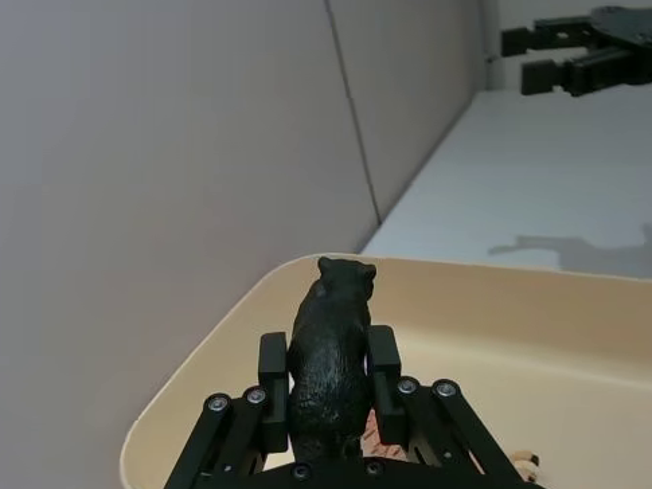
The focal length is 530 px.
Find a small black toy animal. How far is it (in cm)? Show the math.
Position in the image: (331, 395)
Edges: (288, 357), (363, 360)
Span in the image = √((363 − 288)² + (360 − 357)²) = 75 px
Physical span ≈ 2.3 cm
Distance = focal length × physical span / span in the image = 530 × 2.3 / 75 = 16.3 cm
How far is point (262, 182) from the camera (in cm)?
44.6
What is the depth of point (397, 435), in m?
0.153
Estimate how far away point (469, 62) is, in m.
0.916
